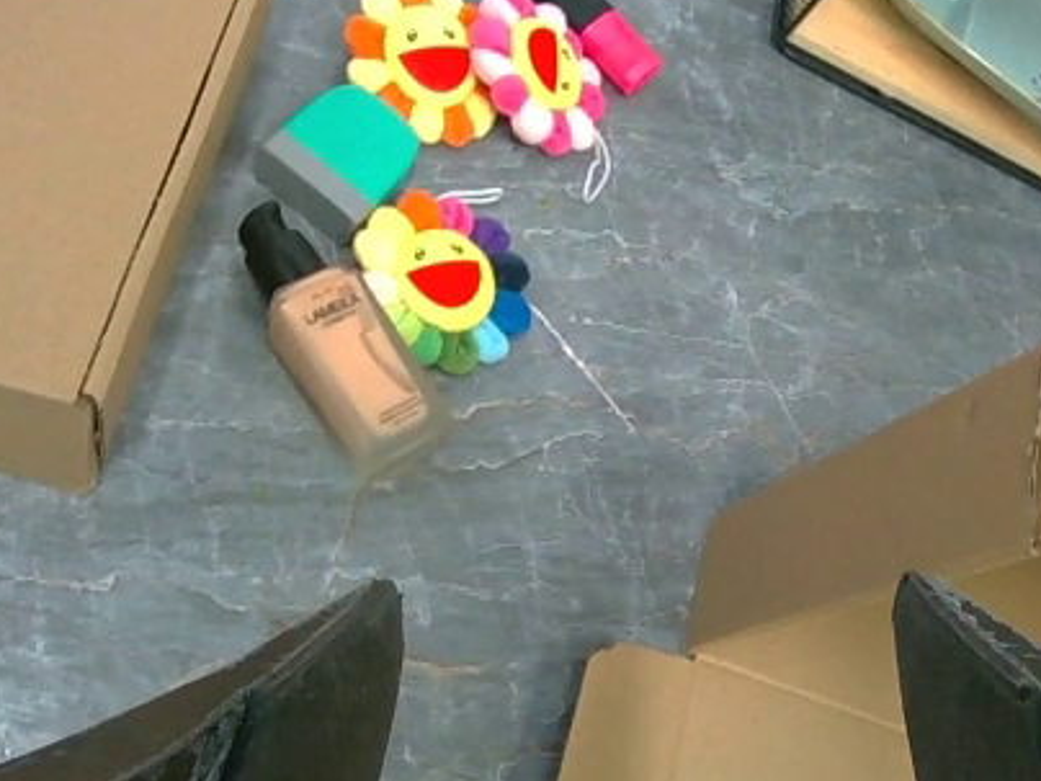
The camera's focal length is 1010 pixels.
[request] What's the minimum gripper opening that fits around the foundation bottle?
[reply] 3.8 cm
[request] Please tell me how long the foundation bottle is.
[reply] 10.0 cm
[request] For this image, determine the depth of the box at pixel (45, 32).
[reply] 28.9 cm
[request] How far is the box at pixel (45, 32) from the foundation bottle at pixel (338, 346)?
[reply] 12.1 cm
